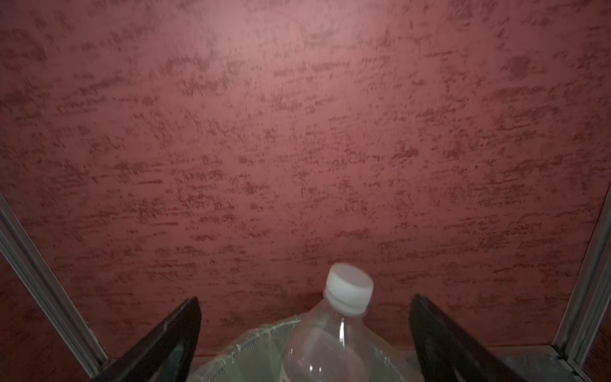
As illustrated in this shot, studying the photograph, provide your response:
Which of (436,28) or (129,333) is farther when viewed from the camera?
(129,333)

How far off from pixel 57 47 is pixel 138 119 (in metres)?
0.148

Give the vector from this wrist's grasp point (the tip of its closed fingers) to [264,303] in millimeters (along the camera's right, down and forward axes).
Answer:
(-87, 209, 412)

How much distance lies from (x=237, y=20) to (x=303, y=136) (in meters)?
0.181

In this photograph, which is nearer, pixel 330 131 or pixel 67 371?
pixel 330 131

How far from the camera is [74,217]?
46.1cm

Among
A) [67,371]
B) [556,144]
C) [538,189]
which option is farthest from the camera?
[67,371]

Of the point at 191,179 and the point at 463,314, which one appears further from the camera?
the point at 463,314

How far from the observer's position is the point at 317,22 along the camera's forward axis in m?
0.305

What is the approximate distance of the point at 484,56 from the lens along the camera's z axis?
0.312m

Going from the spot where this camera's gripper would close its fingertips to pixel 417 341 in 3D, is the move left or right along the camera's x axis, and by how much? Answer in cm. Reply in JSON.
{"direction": "right", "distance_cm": 4.9}

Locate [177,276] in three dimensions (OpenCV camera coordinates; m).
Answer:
(-0.287, 0.196, 0.495)

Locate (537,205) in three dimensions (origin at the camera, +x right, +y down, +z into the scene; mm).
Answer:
(425, 33, 387)

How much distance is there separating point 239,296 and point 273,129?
37.5 cm

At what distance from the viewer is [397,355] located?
0.255 m

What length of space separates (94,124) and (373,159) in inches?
19.54

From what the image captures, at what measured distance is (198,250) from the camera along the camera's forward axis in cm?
46.4

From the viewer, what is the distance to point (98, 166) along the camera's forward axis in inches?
16.20

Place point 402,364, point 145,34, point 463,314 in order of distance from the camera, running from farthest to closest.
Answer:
point 463,314 > point 145,34 > point 402,364

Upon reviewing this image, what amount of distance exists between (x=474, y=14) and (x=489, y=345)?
0.644 metres

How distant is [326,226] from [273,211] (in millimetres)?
107

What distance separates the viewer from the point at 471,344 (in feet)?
0.214

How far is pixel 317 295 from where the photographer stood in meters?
0.486

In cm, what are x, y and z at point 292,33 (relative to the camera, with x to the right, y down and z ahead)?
(-1.4, -20.6, 31.1)

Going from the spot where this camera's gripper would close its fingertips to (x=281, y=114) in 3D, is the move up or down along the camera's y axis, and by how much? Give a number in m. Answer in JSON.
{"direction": "up", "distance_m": 0.160}

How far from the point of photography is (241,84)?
0.339 meters

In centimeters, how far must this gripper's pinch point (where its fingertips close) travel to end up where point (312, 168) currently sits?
29.7
